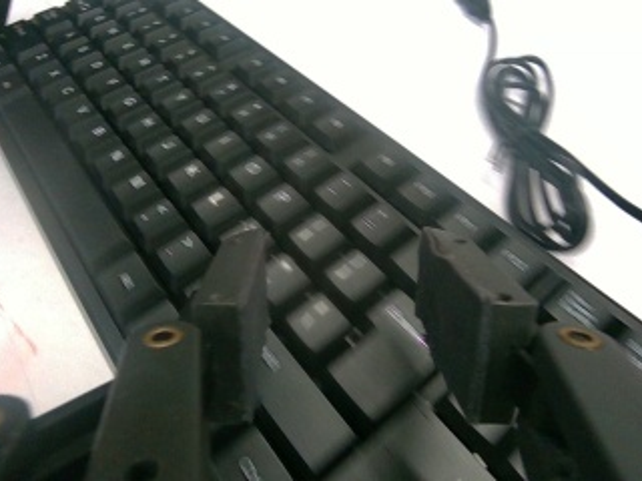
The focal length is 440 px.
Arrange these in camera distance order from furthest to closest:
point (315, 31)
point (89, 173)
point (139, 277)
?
point (315, 31)
point (89, 173)
point (139, 277)

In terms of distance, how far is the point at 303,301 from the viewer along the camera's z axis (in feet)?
0.437

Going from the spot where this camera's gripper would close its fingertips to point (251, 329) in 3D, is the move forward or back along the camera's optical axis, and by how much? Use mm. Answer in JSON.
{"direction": "back", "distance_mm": 34}

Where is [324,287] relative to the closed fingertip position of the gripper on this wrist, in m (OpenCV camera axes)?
(-0.004, 0.009, 0.025)

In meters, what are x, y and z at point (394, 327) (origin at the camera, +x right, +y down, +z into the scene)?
(0.021, 0.025, 0.126)

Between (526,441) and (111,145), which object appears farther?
(111,145)

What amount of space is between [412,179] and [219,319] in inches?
4.18

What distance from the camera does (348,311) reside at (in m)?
0.133

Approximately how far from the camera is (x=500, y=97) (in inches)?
8.23

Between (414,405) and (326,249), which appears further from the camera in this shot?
(326,249)

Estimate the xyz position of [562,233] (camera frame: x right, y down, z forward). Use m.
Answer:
(0.084, -0.002, 0.154)

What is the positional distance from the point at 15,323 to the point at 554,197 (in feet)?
0.667

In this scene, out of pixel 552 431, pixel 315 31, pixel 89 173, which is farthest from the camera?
pixel 315 31

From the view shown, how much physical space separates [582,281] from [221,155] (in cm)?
13.1

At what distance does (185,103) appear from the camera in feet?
0.614

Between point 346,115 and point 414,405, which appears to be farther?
point 346,115

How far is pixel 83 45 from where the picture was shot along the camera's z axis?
0.219 metres

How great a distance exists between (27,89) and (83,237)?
0.339 feet

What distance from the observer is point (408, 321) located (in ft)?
0.417

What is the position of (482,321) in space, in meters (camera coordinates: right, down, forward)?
(0.026, 0.013, 0.072)

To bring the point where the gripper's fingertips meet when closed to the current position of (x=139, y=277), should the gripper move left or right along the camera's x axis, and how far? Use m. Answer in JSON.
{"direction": "left", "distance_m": 0.063}

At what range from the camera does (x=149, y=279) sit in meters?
0.139

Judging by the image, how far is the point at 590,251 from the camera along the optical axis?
0.167 m

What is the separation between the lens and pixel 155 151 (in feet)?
0.561

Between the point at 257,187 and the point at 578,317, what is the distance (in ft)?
0.360

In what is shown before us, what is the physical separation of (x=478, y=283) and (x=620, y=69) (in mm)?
228

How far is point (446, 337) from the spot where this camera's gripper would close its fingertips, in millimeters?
35
